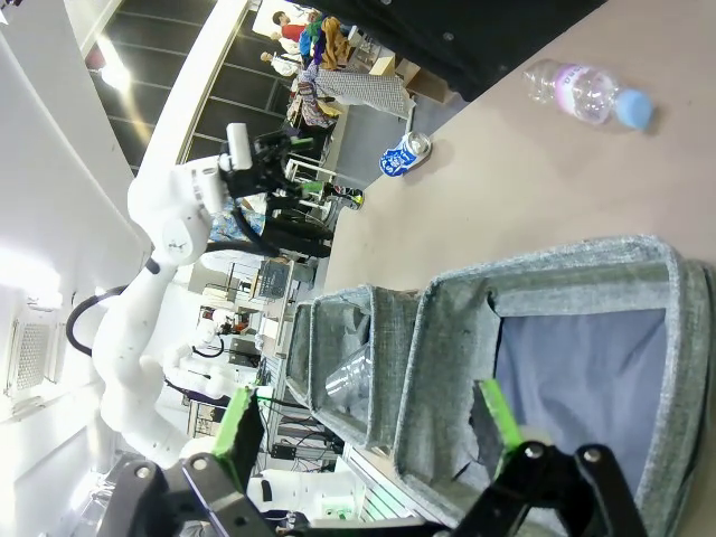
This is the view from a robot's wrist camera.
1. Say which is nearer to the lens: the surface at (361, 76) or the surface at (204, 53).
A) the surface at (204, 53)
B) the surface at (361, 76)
B
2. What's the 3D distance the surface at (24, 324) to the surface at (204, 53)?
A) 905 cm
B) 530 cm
B
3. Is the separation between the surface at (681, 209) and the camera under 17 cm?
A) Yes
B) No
B
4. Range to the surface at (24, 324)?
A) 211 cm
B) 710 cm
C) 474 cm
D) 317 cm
A
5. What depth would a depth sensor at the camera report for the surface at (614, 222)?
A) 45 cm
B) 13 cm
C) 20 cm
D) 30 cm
D
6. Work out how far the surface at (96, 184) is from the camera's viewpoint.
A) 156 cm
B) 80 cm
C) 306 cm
C
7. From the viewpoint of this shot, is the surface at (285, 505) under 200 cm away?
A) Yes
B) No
A
